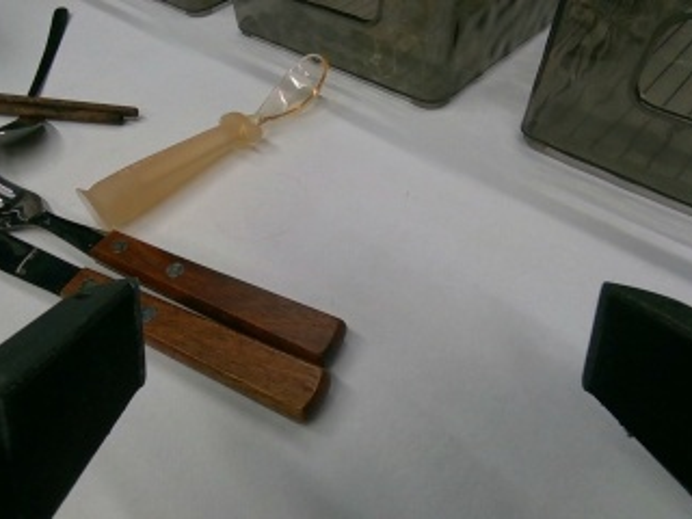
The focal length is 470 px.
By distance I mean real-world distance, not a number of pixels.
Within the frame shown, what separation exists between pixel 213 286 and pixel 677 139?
0.165 m

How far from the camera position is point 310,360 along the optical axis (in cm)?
13.7

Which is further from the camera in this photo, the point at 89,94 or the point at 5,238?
the point at 89,94

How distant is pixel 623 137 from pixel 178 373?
0.580 feet

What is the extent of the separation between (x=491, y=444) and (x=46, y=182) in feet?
0.679

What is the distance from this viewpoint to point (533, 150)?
201 millimetres

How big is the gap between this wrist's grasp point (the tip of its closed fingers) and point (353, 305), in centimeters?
4.3

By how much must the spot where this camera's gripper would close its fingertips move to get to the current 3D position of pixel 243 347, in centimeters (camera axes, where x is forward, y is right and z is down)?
(2.2, -3.1, 1.9)

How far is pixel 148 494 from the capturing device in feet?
0.392

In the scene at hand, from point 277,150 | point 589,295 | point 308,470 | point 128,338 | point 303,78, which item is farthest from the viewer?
point 303,78

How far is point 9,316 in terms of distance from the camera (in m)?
0.157

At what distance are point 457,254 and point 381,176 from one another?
4.9cm

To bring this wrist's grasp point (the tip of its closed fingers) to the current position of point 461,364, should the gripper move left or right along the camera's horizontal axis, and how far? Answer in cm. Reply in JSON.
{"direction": "right", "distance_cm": 3.2}

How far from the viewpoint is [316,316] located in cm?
14.2

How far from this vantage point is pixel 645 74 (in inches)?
6.55

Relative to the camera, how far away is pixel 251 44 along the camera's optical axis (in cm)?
27.4

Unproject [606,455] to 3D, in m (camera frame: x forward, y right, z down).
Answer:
(0.123, 0.066, 0.050)

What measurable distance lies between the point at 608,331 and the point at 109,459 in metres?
0.126

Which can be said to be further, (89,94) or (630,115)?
(89,94)

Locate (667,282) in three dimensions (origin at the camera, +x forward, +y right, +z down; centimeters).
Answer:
(15.7, 10.2, 0.7)

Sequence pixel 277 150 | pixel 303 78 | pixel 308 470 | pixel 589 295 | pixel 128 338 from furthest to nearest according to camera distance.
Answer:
pixel 303 78, pixel 277 150, pixel 589 295, pixel 308 470, pixel 128 338

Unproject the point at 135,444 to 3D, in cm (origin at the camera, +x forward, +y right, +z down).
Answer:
(12.8, -5.9, 5.2)

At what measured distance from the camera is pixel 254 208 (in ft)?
0.609

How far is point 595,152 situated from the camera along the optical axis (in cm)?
18.8

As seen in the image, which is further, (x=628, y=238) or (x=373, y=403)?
(x=628, y=238)

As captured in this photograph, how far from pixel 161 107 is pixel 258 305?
14.7 centimetres

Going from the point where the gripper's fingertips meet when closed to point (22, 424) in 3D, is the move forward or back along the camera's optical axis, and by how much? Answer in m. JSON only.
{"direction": "back", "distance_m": 0.061}
